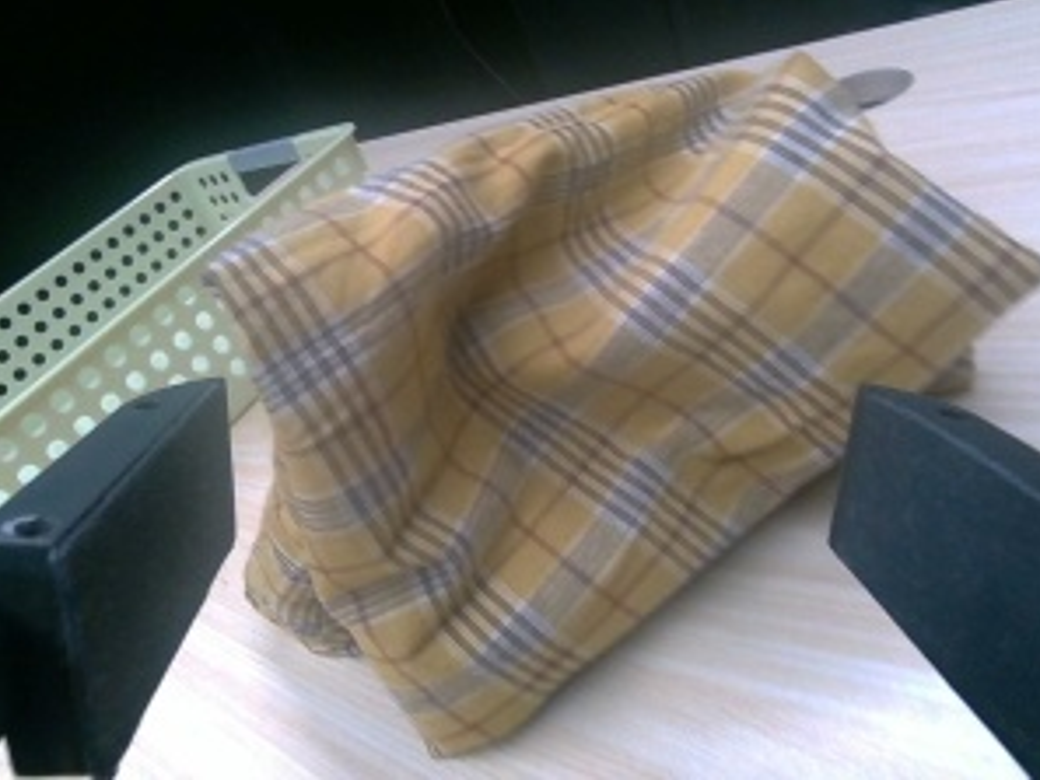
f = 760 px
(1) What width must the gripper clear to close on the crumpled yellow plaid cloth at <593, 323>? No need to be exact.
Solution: about 12 centimetres
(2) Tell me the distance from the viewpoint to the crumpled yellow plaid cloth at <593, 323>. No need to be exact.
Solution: about 18 centimetres
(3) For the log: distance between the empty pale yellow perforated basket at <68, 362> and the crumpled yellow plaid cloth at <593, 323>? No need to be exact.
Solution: about 25 centimetres
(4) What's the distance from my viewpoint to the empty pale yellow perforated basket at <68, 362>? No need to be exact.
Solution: about 33 centimetres
